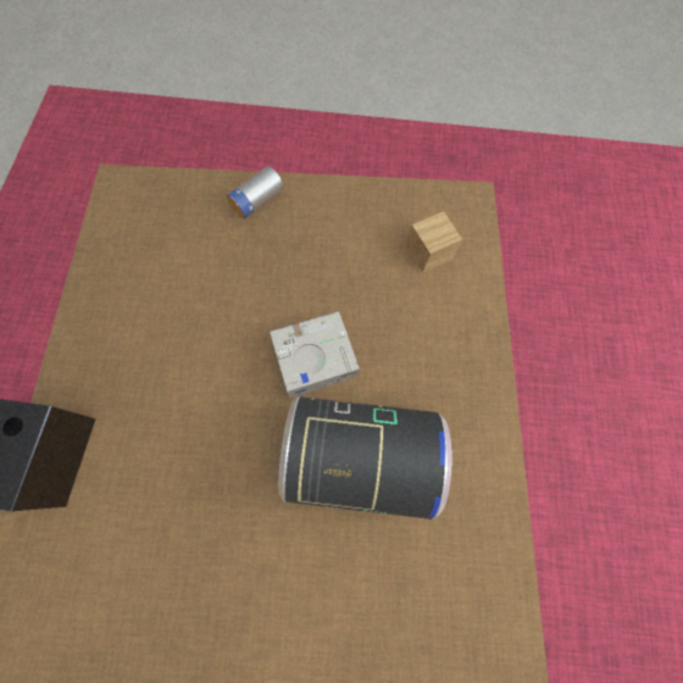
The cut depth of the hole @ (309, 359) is 0.4 centimetres.
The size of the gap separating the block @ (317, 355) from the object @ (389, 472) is 1.2 centimetres.
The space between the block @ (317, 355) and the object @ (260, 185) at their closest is 12.6 centimetres.
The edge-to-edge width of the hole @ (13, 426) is 1.3 centimetres.
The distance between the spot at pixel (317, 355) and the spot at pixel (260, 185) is 17.6 centimetres.
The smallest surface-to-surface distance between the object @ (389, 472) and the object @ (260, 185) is 19.1 centimetres.
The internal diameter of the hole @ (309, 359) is 2.6 centimetres.
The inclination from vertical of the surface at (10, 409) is 90°.
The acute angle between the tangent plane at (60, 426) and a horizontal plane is 90°.
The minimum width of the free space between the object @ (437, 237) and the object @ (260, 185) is 13.3 centimetres.
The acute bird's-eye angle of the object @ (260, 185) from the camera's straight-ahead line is 41°.
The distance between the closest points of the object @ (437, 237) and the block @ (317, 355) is 9.5 centimetres.
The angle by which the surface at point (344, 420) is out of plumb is 58°.
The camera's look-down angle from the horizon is 71°.
